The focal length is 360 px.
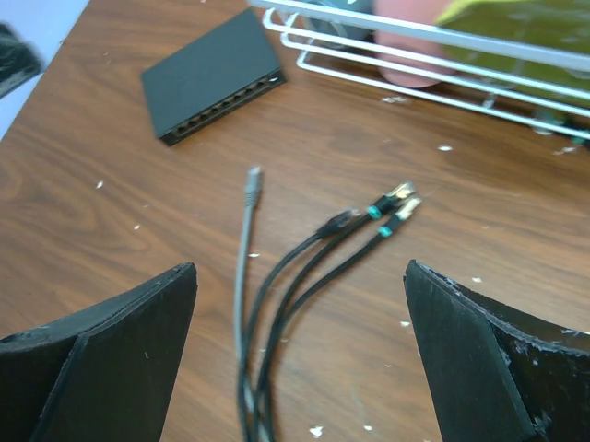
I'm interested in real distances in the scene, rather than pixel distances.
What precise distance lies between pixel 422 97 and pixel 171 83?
279 millimetres

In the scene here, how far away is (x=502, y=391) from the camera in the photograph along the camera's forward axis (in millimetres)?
76

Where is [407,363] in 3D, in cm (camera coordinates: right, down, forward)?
(8.4, 11.0, 29.0)

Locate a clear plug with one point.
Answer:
[253, 180]

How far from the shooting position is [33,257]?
444 mm

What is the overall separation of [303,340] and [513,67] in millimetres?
264

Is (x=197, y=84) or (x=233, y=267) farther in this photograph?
(x=197, y=84)

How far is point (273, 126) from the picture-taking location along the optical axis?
1.274ft

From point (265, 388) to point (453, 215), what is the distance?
22.1 centimetres

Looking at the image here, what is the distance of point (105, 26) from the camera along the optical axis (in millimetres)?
524

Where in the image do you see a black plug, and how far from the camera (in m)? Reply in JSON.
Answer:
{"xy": [343, 220], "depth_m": 0.331}

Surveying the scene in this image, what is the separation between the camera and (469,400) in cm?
9.1

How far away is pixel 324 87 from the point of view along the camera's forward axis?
1.255 ft

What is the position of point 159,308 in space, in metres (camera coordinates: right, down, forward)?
(-0.044, 0.025, 0.111)

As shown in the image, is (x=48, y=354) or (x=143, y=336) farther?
(x=143, y=336)

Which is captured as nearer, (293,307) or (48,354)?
(48,354)

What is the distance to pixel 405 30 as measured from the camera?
24.4cm

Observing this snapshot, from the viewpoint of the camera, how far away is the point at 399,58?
0.996ft

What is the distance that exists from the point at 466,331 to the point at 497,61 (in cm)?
22.6
